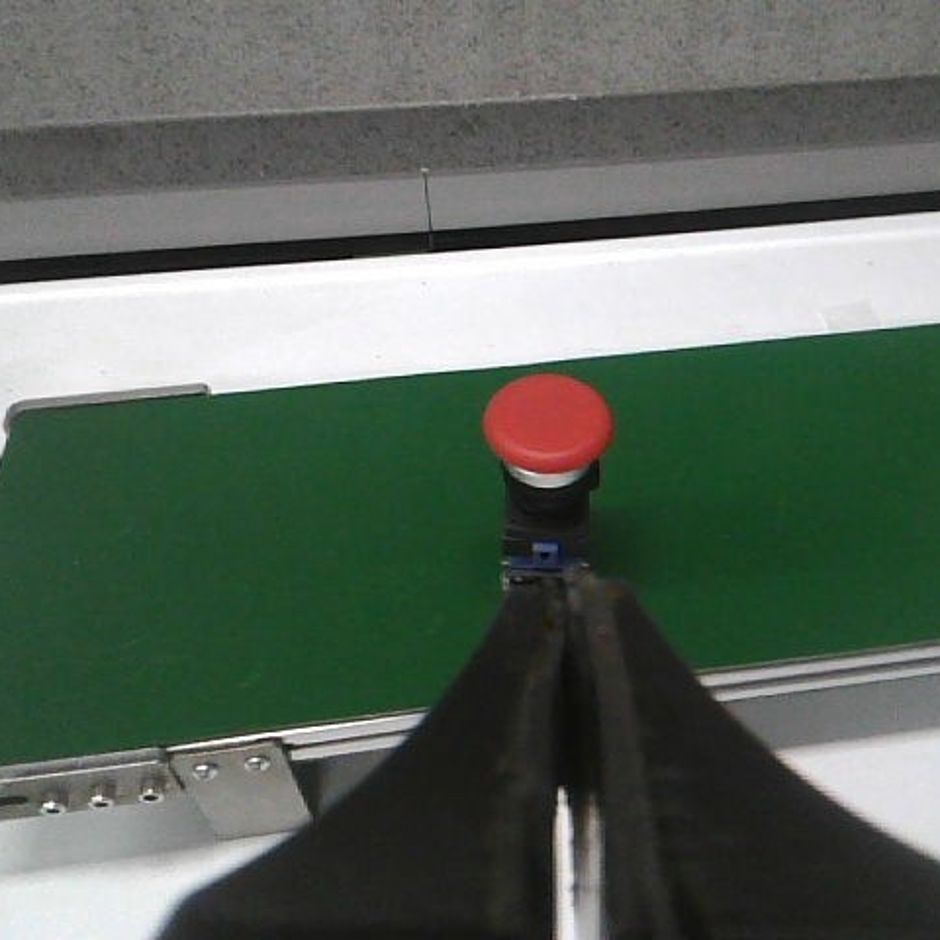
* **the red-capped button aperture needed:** 37 mm.
